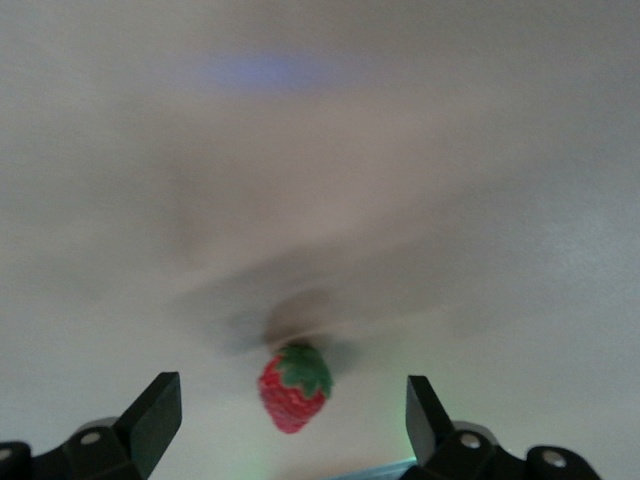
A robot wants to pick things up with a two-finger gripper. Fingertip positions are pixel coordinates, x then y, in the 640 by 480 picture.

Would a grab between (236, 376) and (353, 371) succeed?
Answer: Yes

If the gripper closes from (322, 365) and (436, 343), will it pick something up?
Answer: No

